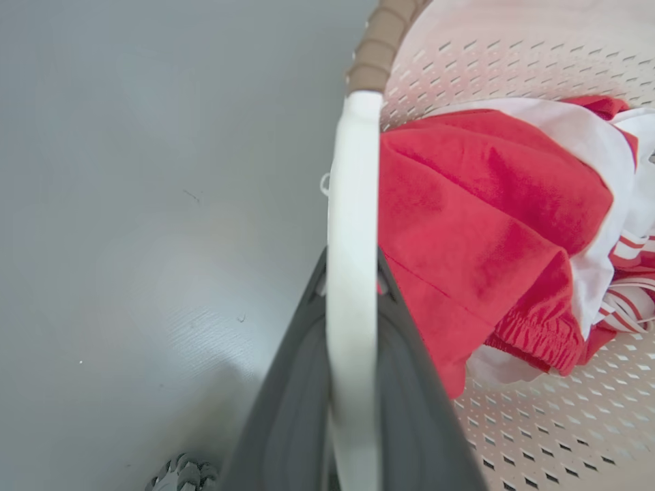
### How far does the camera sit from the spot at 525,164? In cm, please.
about 15.5 cm

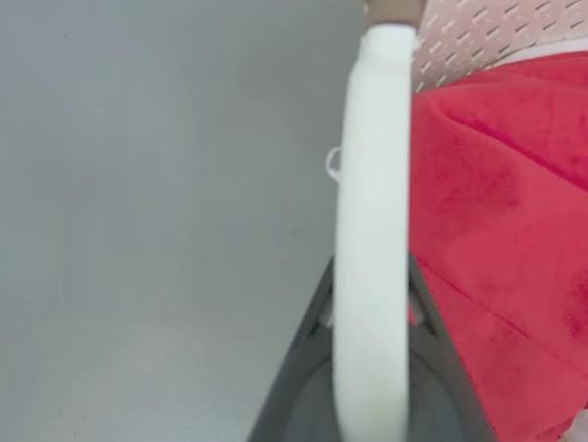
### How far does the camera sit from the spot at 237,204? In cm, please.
about 23.5 cm

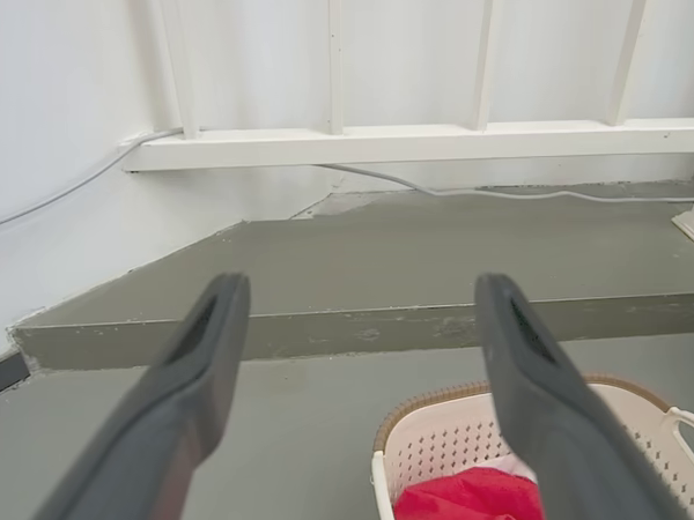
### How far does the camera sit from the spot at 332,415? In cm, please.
about 69.3 cm

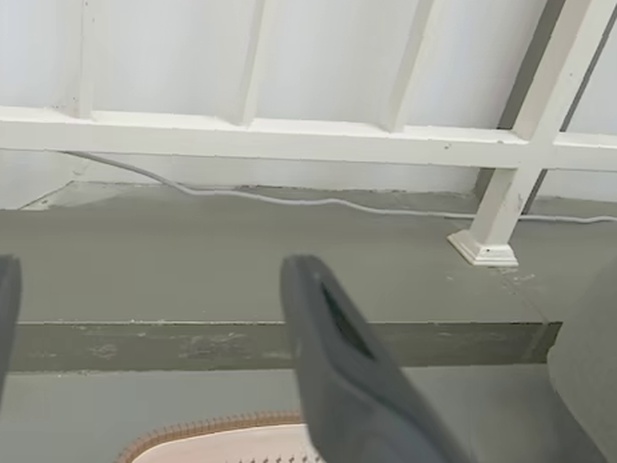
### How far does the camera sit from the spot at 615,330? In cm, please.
about 69.2 cm

